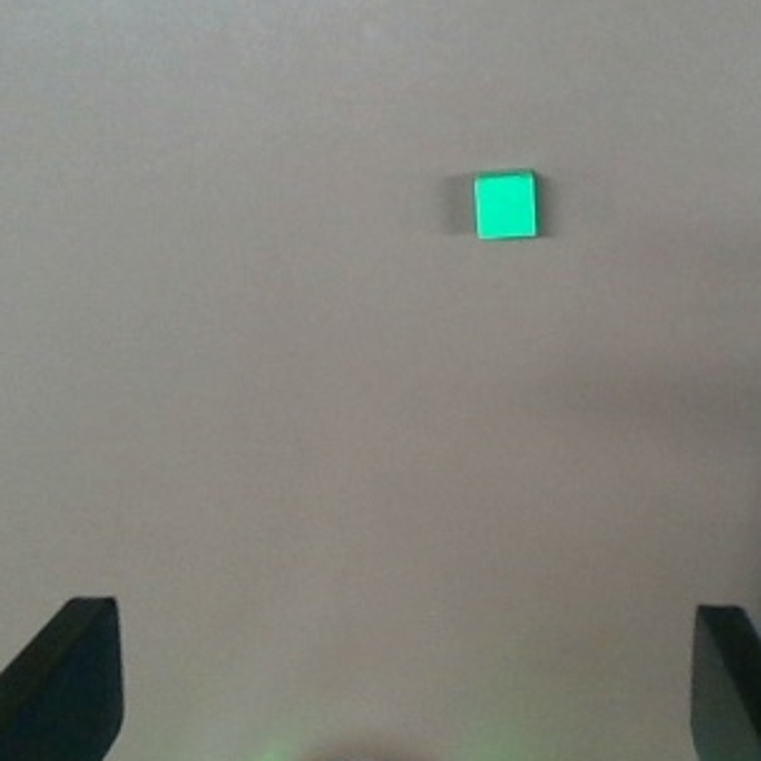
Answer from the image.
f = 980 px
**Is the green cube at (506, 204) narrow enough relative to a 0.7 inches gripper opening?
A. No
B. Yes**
A. No

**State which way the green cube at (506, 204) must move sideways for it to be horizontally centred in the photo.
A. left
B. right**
A. left

